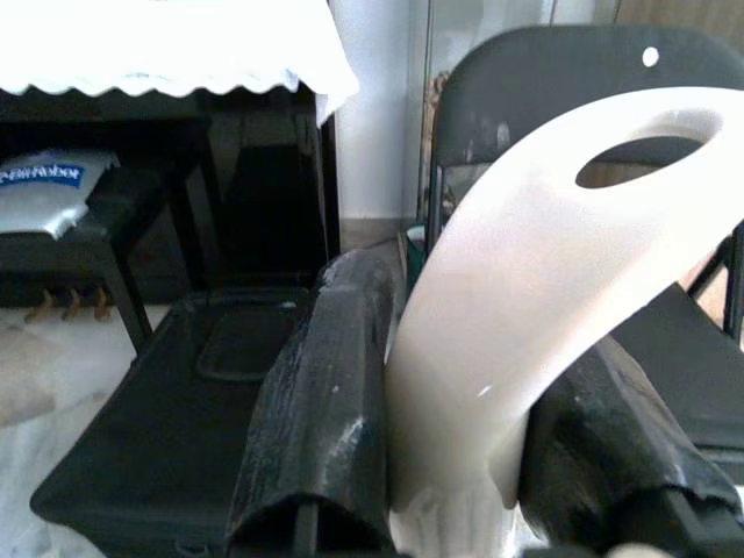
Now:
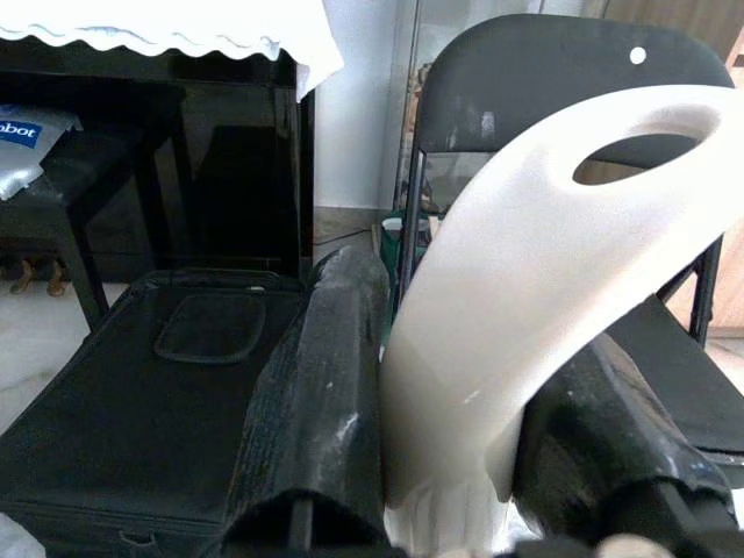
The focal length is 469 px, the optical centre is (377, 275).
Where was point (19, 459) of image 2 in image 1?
[81, 477]
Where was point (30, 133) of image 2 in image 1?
[75, 174]
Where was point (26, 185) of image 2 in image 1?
[74, 223]
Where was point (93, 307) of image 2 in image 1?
[137, 330]
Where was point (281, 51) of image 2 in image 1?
[300, 83]
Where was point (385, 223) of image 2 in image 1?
[409, 232]
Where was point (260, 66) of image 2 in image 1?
[281, 96]
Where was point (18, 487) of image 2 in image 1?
[82, 503]
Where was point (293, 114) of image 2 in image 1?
[314, 135]
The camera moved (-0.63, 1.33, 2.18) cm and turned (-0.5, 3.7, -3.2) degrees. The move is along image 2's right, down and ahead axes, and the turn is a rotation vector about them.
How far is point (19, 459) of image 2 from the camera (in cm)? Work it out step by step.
In image 1: (81, 477)
Lens distortion: small
Corrected for the turn = (81, 477) rotated by (0.5, -3.7, 3.2) degrees = (27, 463)
Shift in x = 27 - 19 = 8 px, too small to triangulate
Estimated depth: about 57.0 cm
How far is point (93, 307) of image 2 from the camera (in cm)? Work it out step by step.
In image 1: (137, 330)
Lens distortion: small
Corrected for the turn = (137, 330) rotated by (0.5, -3.7, 3.2) degrees = (95, 313)
Shift in y = 313 - 307 = 6 px, too small to triangulate
Estimated depth: about 82.7 cm
